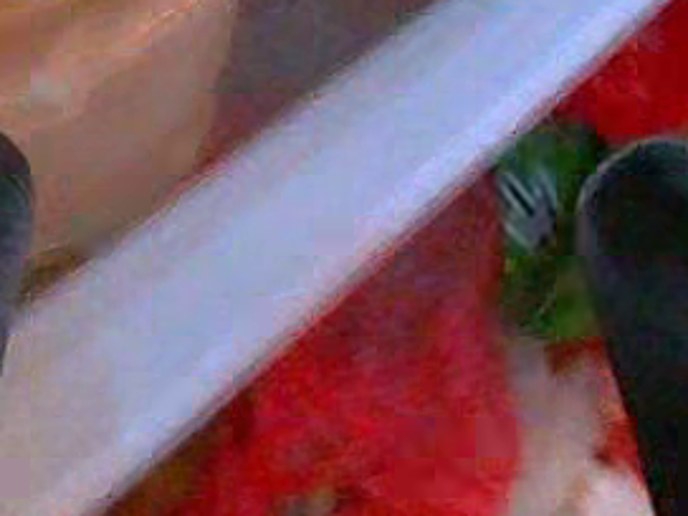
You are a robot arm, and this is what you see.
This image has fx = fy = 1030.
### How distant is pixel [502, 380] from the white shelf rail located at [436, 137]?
15.5 cm

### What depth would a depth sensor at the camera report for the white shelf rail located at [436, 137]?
20.0 cm

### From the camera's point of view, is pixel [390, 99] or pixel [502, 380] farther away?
pixel [502, 380]

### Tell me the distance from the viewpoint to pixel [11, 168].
9.5 cm

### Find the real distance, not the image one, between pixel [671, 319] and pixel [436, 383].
23.7 cm

